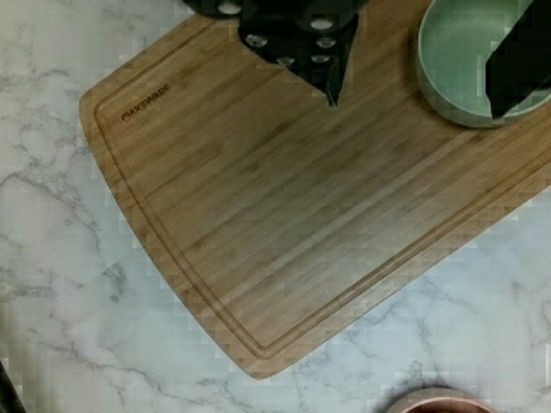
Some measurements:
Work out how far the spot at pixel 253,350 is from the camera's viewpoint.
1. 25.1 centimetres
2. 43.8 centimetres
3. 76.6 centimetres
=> 2
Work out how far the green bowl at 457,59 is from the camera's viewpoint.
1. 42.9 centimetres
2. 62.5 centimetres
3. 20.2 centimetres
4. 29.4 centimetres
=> 1
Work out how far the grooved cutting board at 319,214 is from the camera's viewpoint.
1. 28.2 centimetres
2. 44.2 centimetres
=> 2
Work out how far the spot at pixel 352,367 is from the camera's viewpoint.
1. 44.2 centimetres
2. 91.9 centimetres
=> 1
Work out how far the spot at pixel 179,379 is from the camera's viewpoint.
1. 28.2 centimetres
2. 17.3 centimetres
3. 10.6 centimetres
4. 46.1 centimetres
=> 4
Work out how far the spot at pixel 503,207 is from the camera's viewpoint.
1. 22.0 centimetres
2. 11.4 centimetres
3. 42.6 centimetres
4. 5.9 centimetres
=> 3
